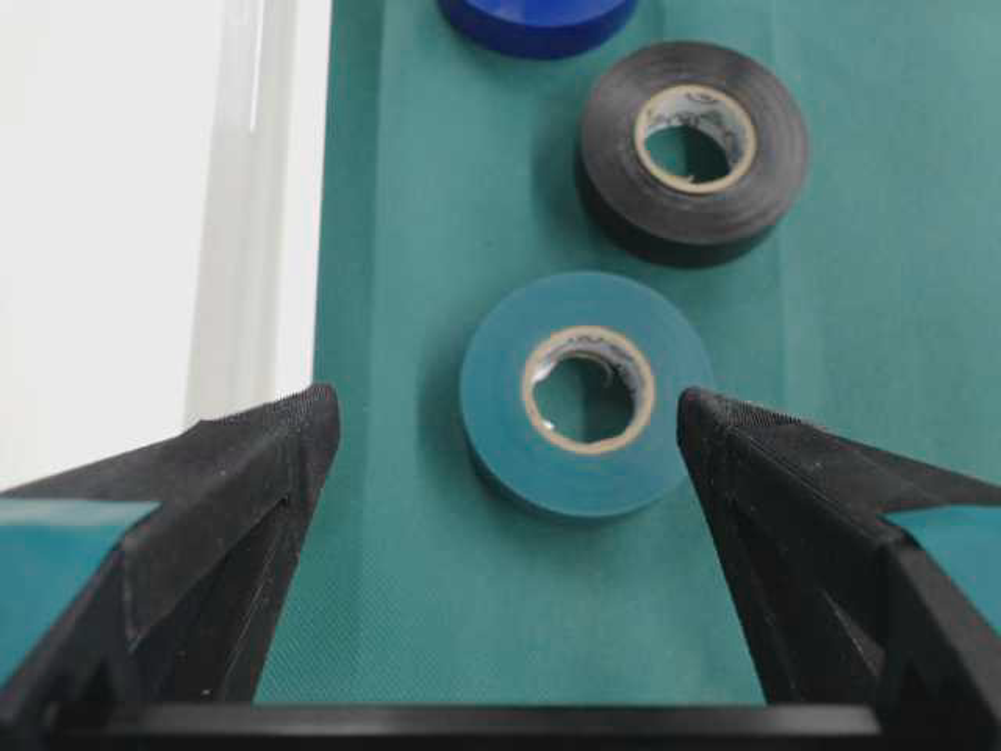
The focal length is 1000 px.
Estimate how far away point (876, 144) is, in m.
0.325
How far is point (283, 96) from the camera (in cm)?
28.4
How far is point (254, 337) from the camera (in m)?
0.293
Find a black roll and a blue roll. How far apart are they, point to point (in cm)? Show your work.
Black roll: at (673, 219), depth: about 29.5 cm
Blue roll: at (606, 319), depth: about 28.5 cm
Gap across the image: about 3.7 cm
Depth gap = 29.5 - 28.5 = 1.0 cm
Total distance = sqrt(gap across the image^2 + depth gap^2) = sqrt(3.7^2 + 1.0^2) = 3.8 cm
